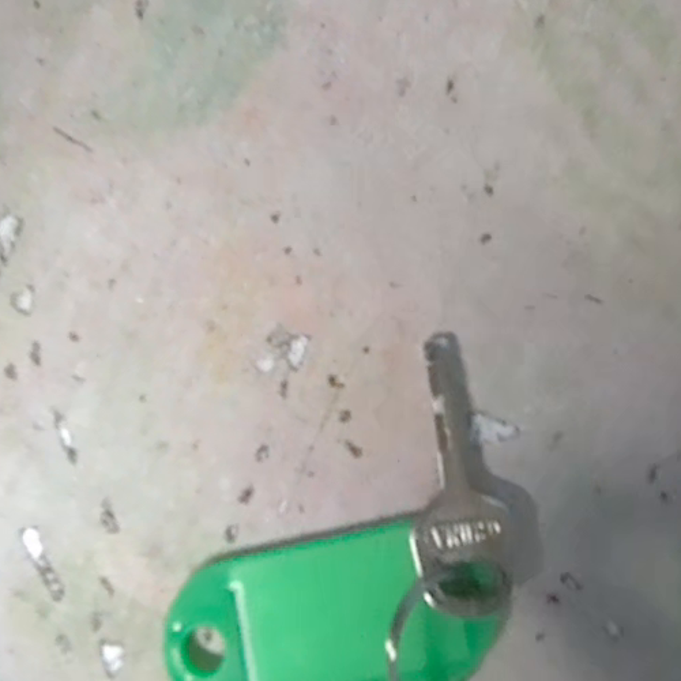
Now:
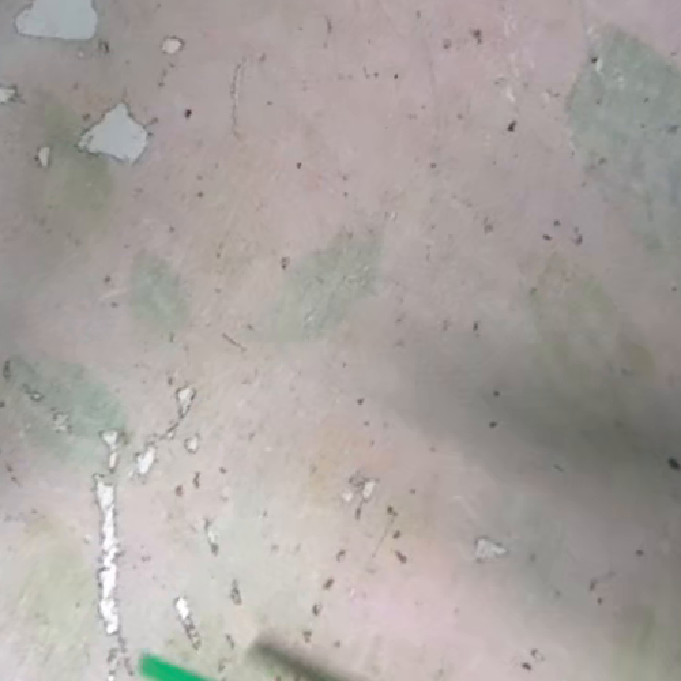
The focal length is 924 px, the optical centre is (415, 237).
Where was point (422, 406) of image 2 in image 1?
[372, 216]
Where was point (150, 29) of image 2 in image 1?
out of view
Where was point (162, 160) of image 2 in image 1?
out of view
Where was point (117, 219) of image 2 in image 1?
out of view
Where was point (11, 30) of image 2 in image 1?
out of view
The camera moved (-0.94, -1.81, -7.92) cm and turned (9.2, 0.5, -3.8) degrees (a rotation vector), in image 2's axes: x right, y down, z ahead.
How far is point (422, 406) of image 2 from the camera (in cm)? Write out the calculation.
In image 1: (372, 216)
Lens distortion: small, but non-square pixels can throw off triangulation
Depth ≈ 21.2 cm
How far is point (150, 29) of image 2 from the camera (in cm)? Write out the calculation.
In image 1: out of view, so can't triangulate
Depth ≈ 23.2 cm
